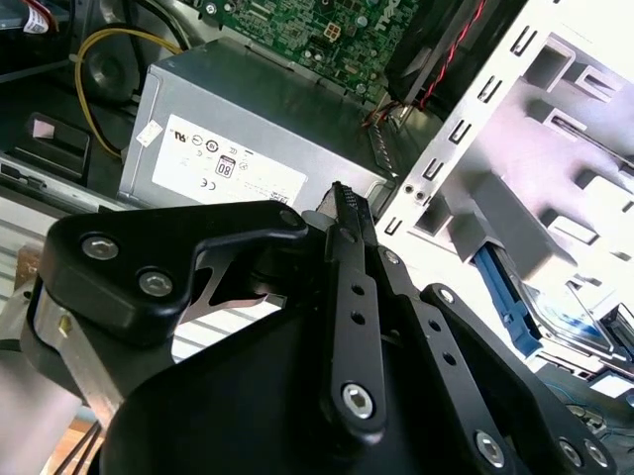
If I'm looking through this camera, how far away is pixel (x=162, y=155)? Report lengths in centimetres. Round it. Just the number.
21
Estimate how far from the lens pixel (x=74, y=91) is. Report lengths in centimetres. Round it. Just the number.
33
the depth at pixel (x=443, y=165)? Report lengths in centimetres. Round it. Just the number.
19
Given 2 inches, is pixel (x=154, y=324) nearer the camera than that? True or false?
false
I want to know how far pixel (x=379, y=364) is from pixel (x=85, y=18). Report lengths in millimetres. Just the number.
358
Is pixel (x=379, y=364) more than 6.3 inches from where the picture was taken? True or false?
false
